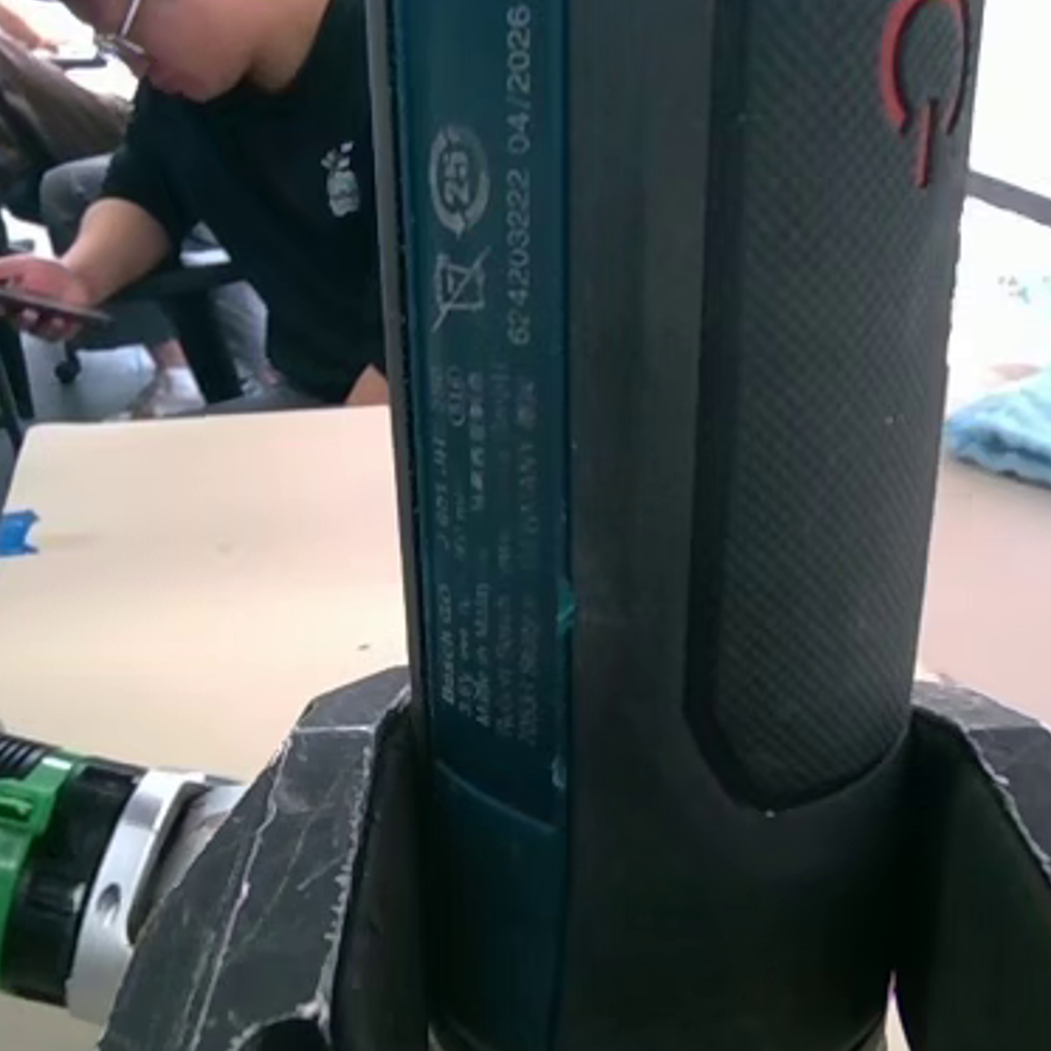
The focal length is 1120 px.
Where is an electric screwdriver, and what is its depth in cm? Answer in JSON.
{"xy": [674, 125], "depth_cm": 5.7}
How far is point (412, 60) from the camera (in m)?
0.062
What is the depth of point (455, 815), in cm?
7.6
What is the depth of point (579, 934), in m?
0.073
